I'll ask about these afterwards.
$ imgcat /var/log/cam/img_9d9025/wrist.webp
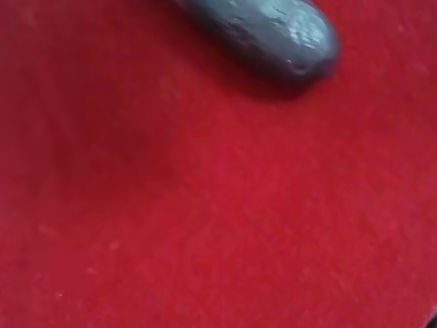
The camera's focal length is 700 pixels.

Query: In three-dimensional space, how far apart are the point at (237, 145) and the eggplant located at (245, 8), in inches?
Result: 2.8
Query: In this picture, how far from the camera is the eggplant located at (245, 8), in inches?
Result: 14.3
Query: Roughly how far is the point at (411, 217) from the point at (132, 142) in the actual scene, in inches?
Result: 6.2
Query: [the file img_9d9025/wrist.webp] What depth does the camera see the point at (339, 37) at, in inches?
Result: 16.0
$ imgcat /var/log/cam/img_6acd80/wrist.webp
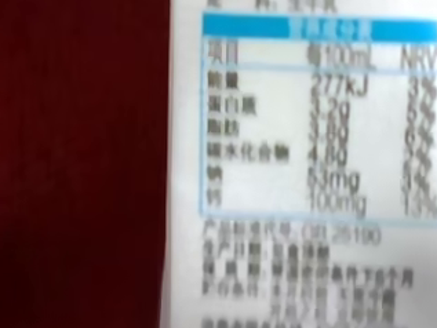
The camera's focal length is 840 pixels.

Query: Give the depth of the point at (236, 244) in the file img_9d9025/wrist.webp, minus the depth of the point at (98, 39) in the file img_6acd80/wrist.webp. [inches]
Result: 8.0
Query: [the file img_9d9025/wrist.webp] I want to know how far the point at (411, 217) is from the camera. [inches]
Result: 14.9
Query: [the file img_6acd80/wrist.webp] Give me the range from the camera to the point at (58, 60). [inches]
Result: 6.5
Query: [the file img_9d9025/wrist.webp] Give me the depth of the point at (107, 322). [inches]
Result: 13.8
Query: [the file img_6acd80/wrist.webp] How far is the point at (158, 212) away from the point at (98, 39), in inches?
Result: 1.5
